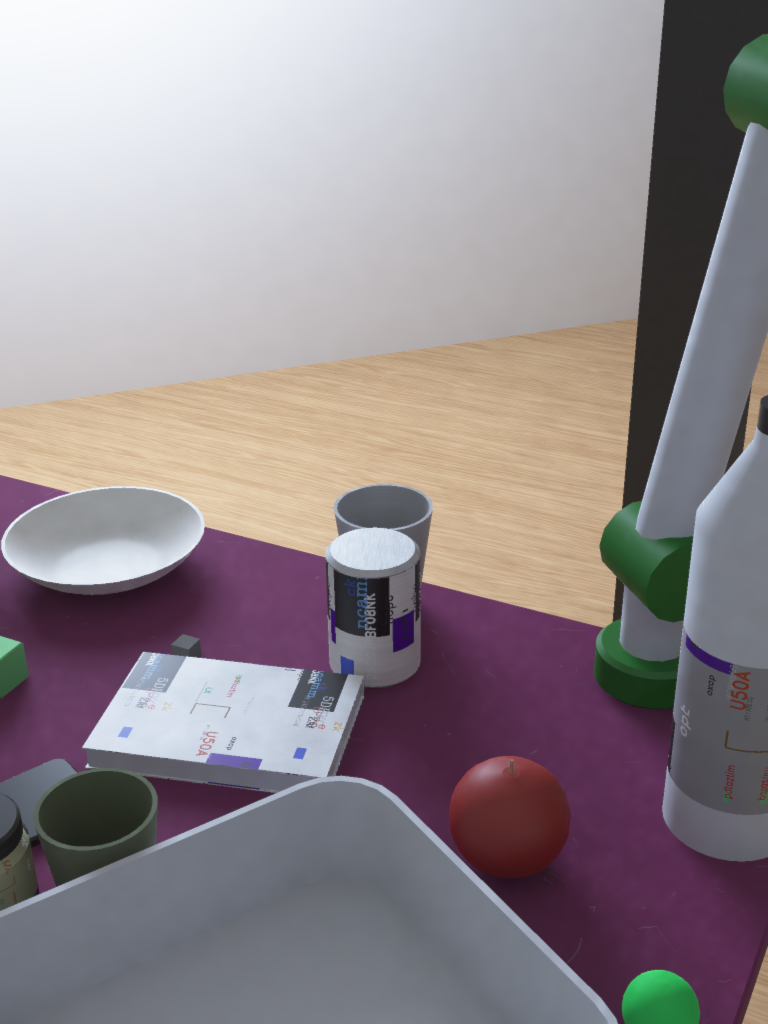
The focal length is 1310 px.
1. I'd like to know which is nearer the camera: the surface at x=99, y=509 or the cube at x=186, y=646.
cube at x=186, y=646
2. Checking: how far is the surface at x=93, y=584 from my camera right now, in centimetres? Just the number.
112.0
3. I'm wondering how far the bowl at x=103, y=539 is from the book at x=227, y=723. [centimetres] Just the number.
34.2
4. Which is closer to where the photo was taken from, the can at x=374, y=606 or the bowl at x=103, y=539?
can
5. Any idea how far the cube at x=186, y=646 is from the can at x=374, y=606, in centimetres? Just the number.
17.2
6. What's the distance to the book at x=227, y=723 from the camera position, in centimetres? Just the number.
97.7
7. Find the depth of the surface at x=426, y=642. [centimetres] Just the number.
110.2
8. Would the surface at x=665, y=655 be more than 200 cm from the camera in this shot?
no
